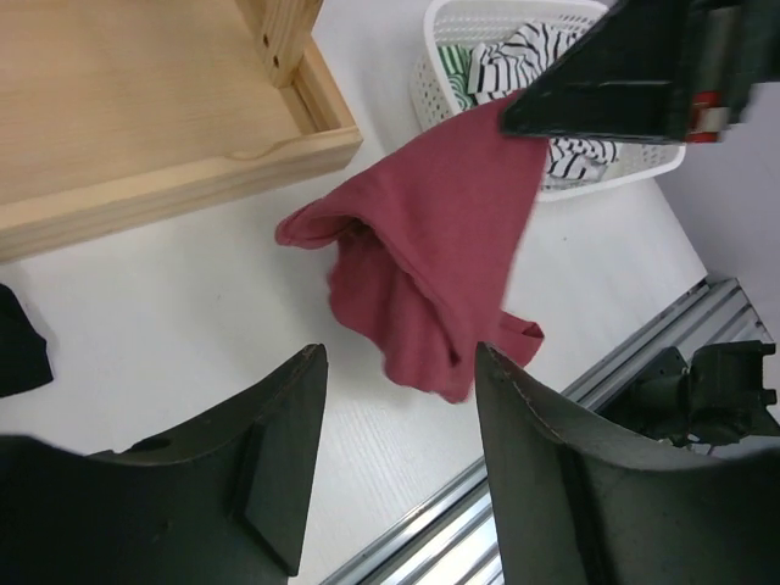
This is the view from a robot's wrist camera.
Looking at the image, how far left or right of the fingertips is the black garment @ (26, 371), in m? left: 0.241
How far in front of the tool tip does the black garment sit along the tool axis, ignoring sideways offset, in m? 0.074
